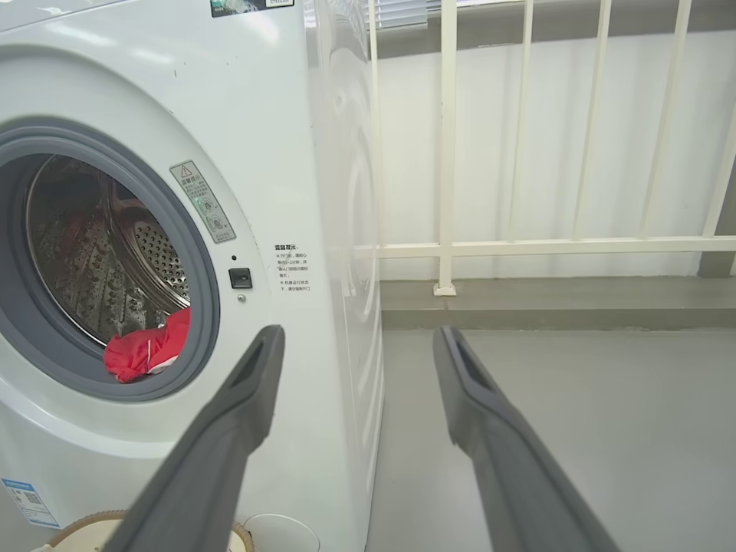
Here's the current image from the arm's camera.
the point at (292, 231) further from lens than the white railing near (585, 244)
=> No.
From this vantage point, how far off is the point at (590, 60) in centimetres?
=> 115.9 centimeters.
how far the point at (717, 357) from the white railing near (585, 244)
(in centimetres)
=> 46.8 centimeters.
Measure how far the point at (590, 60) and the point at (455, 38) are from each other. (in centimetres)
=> 40.8 centimeters.
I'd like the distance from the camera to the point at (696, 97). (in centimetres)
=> 117.5 centimeters.
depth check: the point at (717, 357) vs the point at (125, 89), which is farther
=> The point at (717, 357).
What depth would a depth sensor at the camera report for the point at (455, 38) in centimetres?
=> 111.9 centimeters.
